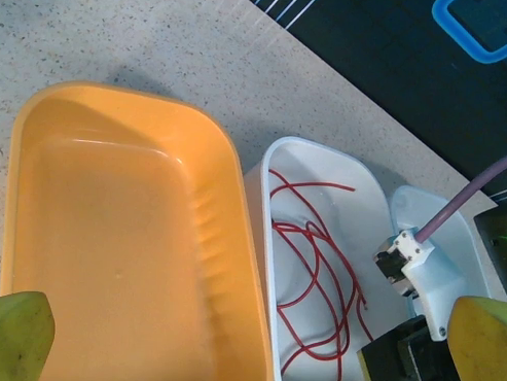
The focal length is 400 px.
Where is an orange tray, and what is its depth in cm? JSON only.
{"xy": [128, 227], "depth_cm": 31.5}
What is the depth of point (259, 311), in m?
0.281
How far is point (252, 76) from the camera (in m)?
0.480
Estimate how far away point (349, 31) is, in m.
0.549
